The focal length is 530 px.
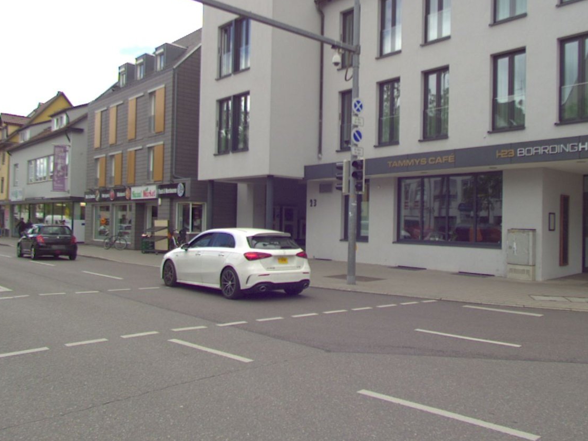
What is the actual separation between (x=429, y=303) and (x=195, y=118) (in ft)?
61.3

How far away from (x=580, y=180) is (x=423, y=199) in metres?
6.40

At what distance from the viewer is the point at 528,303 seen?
1126cm

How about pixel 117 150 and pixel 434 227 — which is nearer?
pixel 434 227

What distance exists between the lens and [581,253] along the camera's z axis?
633 inches

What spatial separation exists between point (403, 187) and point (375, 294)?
24.2 ft

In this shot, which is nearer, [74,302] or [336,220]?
[74,302]

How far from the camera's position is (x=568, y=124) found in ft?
46.0

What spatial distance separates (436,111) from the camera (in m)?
17.4

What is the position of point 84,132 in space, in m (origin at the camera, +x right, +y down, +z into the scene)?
(-15.04, -6.19, 38.40)

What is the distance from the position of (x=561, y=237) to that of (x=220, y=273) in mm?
10320

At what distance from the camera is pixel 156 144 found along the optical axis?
27.1 meters

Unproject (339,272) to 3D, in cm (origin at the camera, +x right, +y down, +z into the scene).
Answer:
(89, 100, 1030)

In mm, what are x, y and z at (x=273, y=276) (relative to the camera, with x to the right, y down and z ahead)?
(-366, 988, 9585)

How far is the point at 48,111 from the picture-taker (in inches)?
2131

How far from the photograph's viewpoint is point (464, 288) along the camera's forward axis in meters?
13.6

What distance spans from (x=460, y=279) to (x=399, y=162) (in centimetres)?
419

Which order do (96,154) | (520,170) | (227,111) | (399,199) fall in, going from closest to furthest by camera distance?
(520,170) < (399,199) < (227,111) < (96,154)

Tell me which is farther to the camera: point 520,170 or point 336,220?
point 336,220

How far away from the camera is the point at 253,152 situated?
20770 mm

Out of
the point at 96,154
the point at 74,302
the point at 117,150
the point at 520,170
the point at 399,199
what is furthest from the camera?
the point at 96,154

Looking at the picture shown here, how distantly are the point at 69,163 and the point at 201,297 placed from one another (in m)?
30.5

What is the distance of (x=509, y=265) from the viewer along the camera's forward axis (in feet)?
49.7
